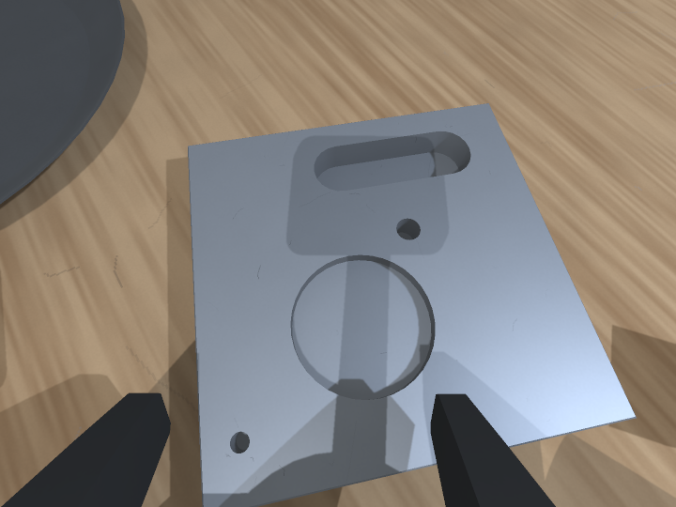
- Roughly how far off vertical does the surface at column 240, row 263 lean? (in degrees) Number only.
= 90
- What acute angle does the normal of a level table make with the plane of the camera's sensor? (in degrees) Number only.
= 67
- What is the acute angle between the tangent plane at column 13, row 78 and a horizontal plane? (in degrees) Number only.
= 0
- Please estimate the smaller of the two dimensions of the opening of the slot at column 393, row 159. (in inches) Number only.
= 0.8
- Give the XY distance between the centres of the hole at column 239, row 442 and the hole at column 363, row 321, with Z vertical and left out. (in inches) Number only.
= 1.9
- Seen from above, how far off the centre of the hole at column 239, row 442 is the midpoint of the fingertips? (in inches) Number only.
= 0.8
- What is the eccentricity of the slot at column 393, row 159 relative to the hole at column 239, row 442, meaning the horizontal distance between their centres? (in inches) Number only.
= 4.2
